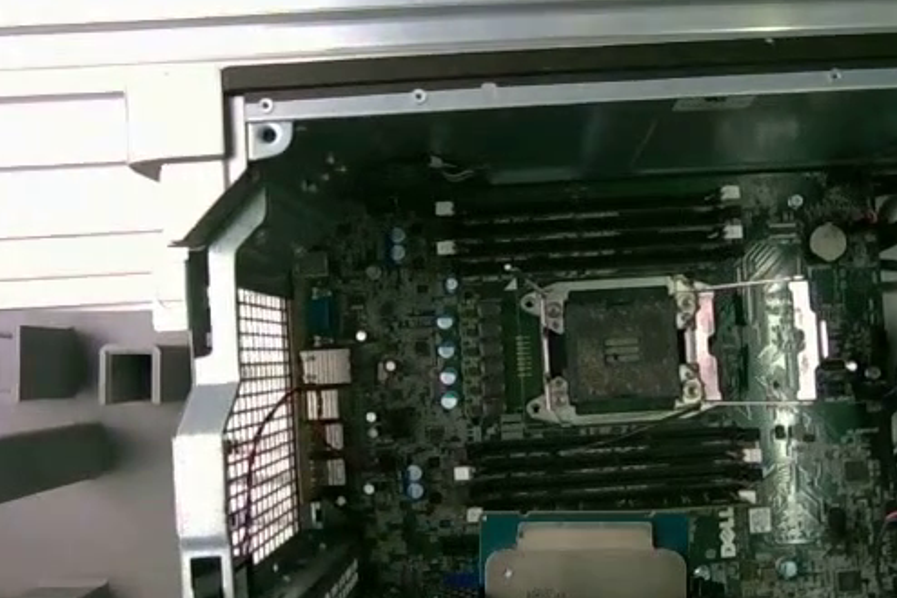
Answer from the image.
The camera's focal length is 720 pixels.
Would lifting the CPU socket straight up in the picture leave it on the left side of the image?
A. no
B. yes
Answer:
A
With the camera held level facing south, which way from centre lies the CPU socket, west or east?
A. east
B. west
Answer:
B
